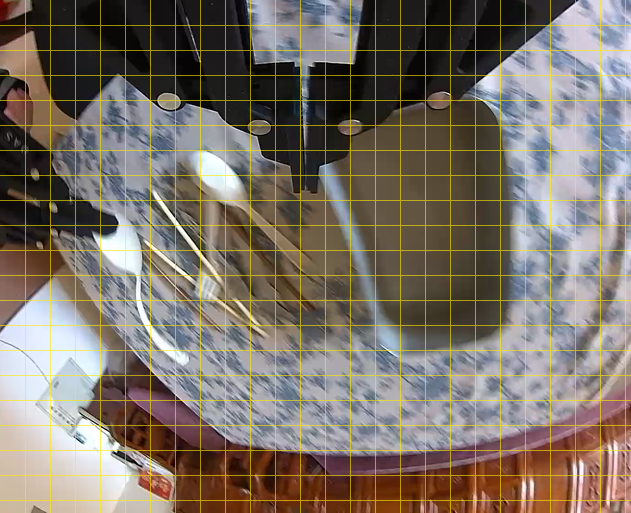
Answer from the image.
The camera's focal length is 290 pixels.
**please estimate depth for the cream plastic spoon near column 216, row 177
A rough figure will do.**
0.23m

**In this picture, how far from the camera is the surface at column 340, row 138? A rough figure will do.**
0.09m

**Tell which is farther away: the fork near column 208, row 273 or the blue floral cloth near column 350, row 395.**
The blue floral cloth

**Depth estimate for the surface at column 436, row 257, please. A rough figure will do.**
0.25m

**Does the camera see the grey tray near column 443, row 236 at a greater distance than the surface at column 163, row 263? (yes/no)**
No

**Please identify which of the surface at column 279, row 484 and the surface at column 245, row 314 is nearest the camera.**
The surface at column 245, row 314

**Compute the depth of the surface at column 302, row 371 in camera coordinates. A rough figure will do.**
0.39m

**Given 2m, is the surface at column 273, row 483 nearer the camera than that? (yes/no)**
Yes

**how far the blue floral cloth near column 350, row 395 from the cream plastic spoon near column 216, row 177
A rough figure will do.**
0.36m

